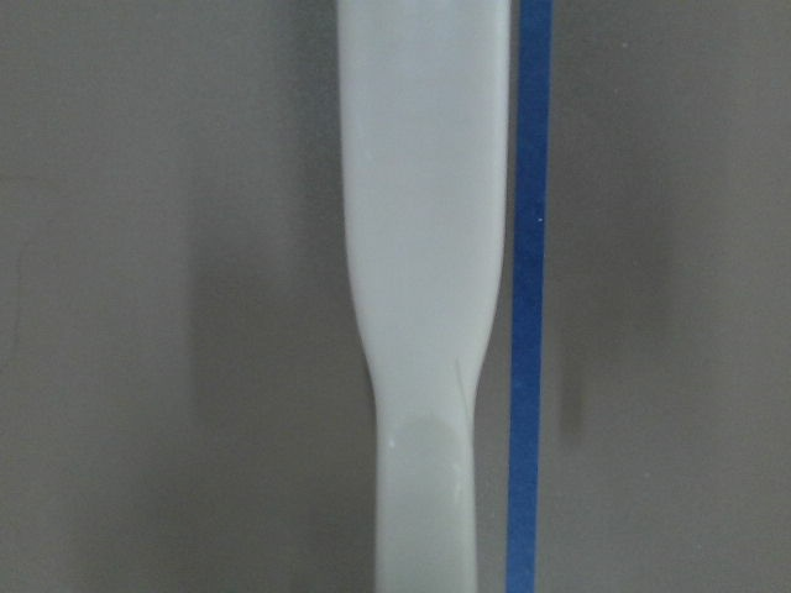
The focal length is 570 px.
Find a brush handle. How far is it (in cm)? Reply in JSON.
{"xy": [420, 247], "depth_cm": 14.5}
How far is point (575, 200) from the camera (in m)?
0.18
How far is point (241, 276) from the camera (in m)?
0.19
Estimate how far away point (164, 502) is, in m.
0.20
